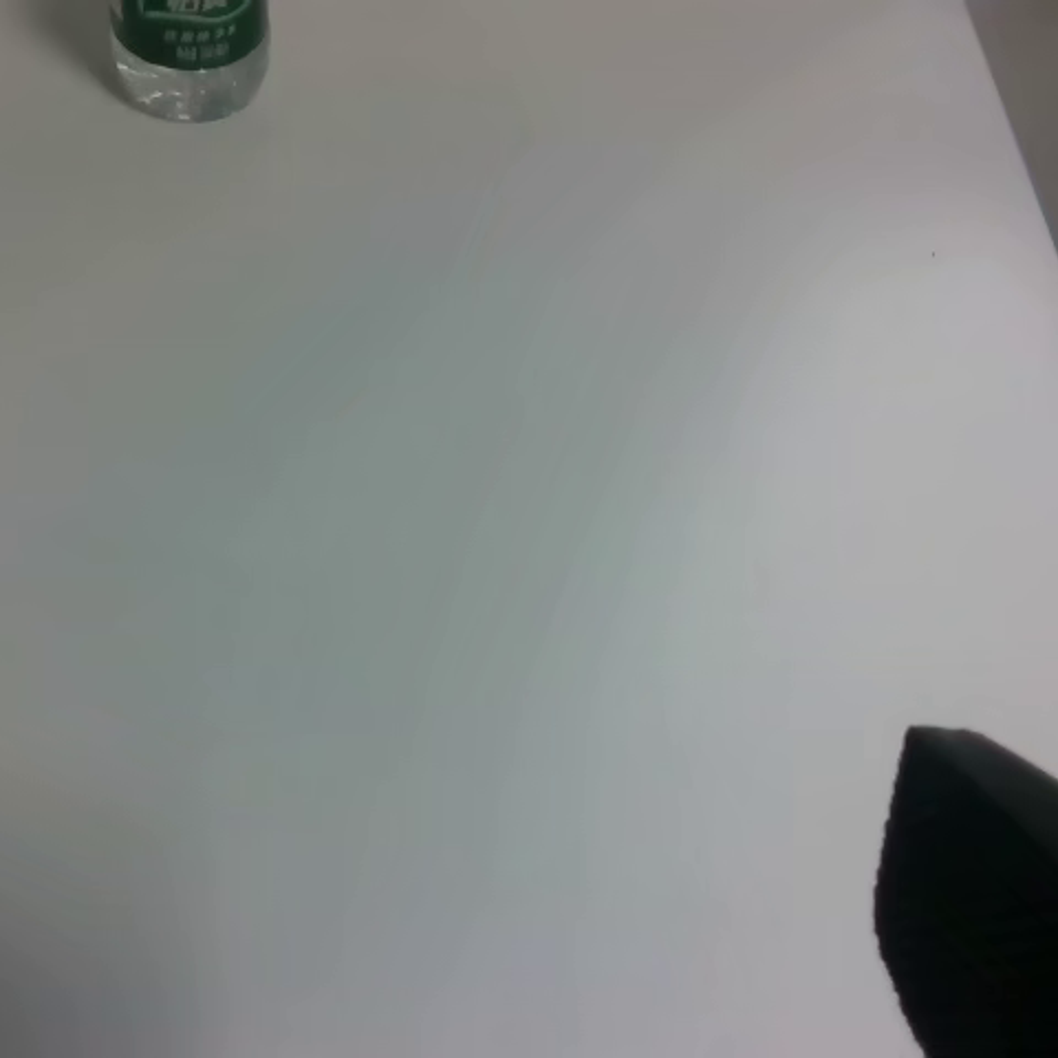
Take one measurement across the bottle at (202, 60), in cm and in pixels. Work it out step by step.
True span ≈ 5.8 cm
Edges: (115, 60), (267, 60)
Apparent span = 267 - 115 = 152 px
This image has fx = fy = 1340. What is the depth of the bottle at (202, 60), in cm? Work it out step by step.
Distance = focal length × true span / apparent span = 1340 × 5.8 / 152 = 51.1 cm
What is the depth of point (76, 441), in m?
0.432
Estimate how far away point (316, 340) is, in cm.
46.4
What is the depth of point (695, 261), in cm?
49.5
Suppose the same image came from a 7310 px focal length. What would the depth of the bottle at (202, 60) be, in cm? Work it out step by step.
Distance = focal length × true span / apparent span = 7310 × 5.8 / 152 = 278.9 cm
